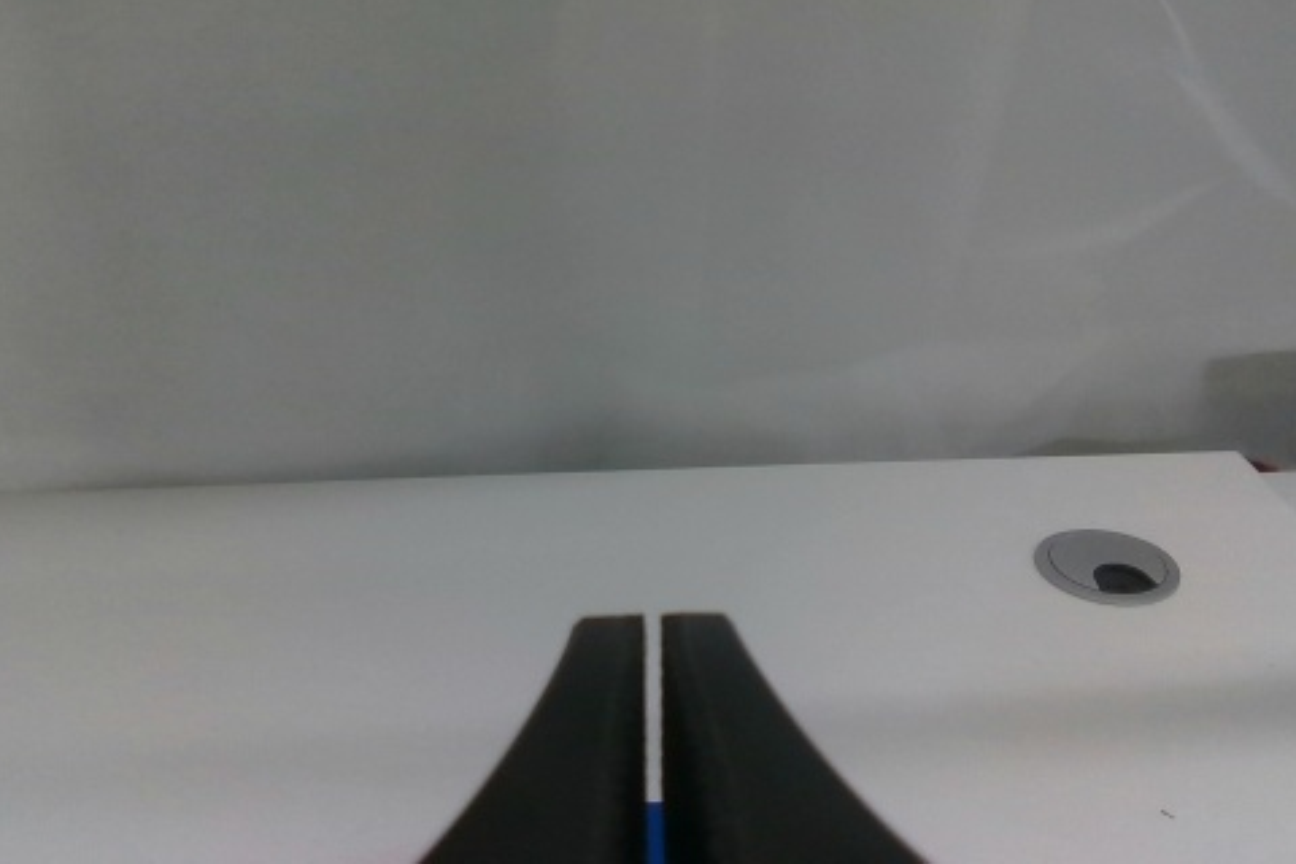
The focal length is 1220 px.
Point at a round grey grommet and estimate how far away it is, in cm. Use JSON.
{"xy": [1111, 568], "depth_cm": 51.3}
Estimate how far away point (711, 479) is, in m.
0.597
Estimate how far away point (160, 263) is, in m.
0.569
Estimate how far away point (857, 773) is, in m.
0.404
